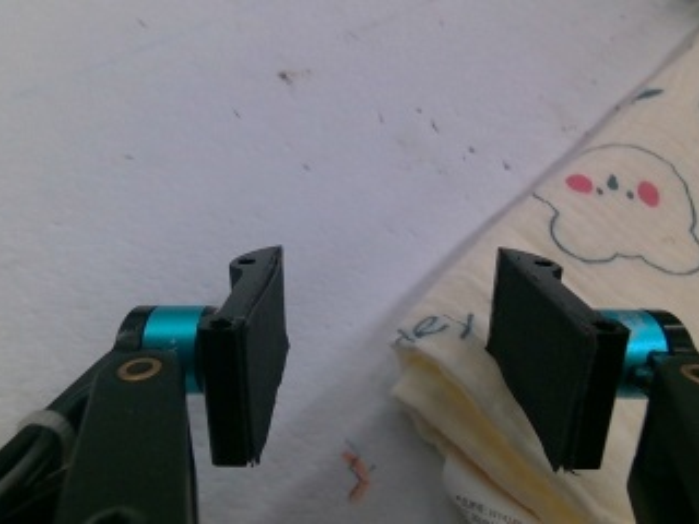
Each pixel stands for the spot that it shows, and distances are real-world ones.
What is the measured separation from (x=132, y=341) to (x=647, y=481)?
0.261 ft

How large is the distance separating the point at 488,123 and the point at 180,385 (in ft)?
0.53

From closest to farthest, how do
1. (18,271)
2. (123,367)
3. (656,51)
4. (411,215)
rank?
1. (123,367)
2. (18,271)
3. (411,215)
4. (656,51)

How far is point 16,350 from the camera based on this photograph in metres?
0.11

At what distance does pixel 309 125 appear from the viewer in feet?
0.55

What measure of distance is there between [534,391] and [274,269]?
0.172 feet

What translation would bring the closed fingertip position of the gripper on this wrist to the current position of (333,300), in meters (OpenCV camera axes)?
(-0.013, 0.003, 0.021)

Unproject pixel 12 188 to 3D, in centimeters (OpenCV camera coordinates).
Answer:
(-9.6, -2.1, 13.2)

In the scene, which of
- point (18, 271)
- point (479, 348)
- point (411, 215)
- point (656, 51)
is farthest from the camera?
point (656, 51)

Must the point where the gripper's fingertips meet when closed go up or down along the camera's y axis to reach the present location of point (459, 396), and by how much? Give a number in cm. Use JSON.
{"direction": "down", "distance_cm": 2.3}

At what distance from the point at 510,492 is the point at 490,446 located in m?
0.01

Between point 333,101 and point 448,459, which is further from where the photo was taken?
point 333,101

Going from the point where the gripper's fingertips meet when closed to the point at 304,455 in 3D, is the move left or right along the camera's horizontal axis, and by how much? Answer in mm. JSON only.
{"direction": "left", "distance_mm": 19}

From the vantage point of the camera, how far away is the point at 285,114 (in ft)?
0.55

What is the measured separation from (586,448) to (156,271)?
0.11 meters

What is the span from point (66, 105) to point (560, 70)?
20.0 centimetres

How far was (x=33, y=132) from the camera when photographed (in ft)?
0.47

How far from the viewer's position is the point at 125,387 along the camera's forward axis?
0.06m

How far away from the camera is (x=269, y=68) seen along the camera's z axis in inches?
6.98

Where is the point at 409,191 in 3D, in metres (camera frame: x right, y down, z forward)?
(0.020, -0.024, 0.161)

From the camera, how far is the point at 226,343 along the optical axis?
7.1 centimetres

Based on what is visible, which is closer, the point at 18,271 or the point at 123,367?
the point at 123,367

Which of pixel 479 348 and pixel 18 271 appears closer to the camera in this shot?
pixel 479 348

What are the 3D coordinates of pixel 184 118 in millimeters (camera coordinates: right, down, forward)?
(-55, -48, 157)

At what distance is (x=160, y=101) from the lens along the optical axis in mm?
159

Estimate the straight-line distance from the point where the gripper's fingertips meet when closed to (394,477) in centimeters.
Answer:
4.5

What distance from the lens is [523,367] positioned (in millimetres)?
87
